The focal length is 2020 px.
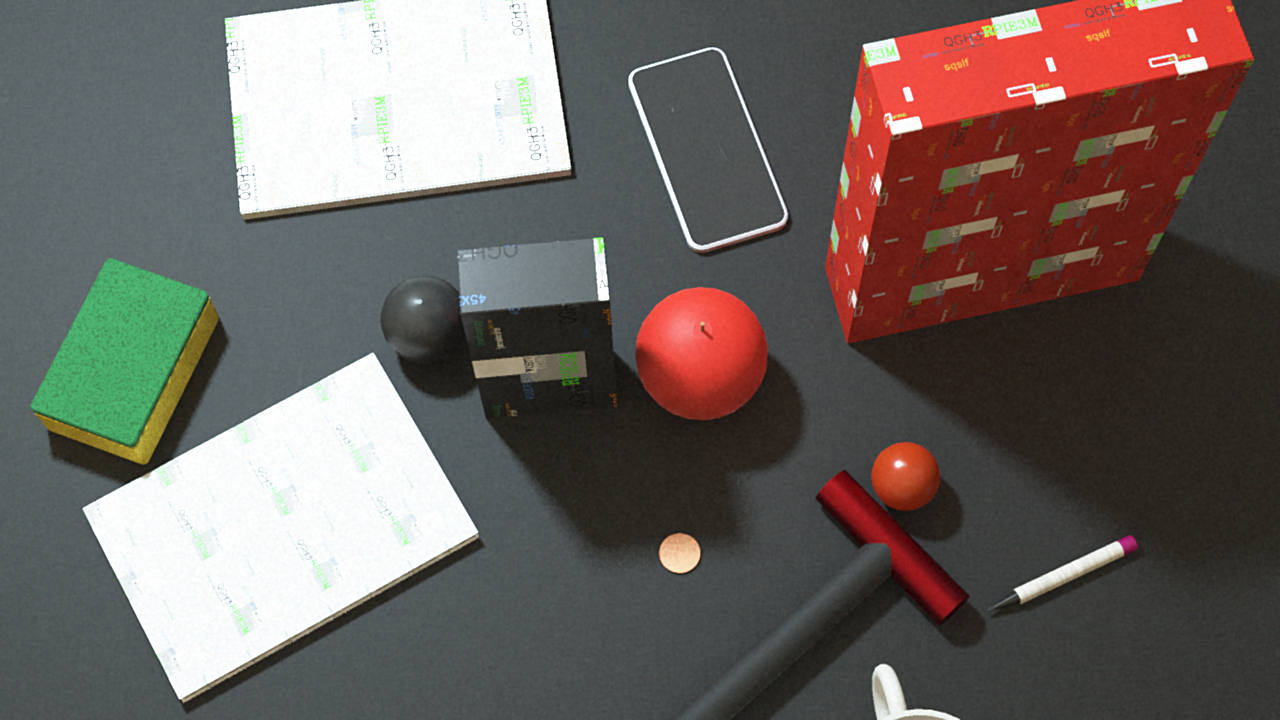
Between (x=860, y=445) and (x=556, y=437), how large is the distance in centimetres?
19.6

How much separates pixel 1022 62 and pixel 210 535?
0.58 m

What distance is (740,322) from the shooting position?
1.26m

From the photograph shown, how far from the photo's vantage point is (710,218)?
135.6cm

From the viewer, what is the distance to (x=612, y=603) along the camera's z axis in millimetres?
1265

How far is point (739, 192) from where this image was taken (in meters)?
1.36

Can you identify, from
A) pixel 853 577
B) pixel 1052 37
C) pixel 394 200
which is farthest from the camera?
pixel 394 200

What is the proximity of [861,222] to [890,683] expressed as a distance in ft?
0.88

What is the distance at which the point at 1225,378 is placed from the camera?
4.319ft

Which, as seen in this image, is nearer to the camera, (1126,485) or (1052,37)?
(1052,37)

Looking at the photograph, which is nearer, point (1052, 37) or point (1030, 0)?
point (1052, 37)

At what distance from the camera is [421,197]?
54.09 inches

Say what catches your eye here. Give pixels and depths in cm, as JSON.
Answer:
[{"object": "box", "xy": [1023, 156], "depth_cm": 112.5}, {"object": "phone", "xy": [707, 150], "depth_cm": 137.5}]

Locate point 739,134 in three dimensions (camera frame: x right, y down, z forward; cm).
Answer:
(6.8, -15.4, 137.9)

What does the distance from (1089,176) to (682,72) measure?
0.34 m

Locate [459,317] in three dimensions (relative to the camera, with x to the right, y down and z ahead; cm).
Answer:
(-11.5, -2.7, 129.4)

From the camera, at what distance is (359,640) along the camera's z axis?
125.9cm

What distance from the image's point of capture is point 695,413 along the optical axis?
126.8 centimetres
